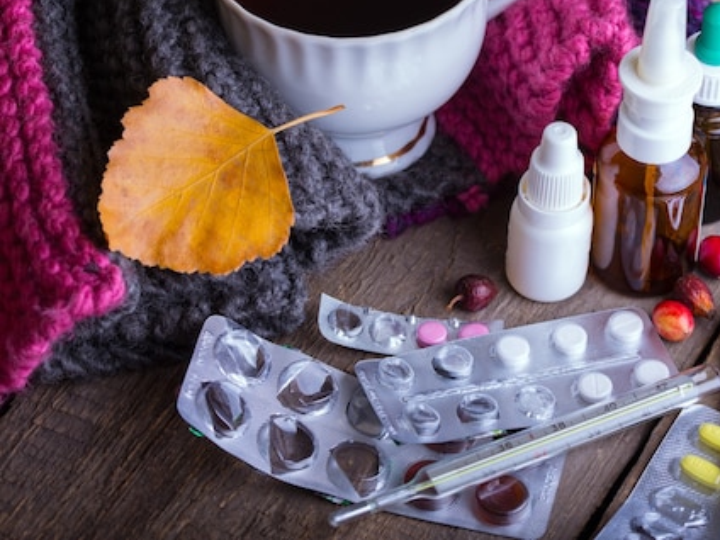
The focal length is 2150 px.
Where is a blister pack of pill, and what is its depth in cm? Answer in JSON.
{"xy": [515, 374], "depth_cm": 64.0}
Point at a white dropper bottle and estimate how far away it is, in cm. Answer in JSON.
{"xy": [551, 219], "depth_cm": 64.0}
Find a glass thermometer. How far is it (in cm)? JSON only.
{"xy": [544, 442], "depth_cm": 62.0}
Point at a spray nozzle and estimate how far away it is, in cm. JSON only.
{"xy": [659, 84], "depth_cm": 61.5}
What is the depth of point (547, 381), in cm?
64.0
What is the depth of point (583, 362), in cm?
64.5
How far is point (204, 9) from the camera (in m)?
0.65
